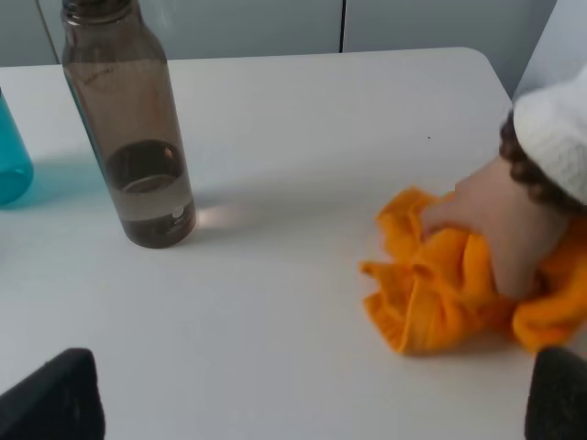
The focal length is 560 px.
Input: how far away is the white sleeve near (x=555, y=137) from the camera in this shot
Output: 29cm.
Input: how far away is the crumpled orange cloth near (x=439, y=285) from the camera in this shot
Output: 38cm.
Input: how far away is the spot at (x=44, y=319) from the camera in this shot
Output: 42cm.
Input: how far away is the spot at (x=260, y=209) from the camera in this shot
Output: 50cm.
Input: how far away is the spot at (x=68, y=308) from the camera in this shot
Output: 42cm.
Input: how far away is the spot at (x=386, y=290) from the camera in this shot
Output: 42cm.
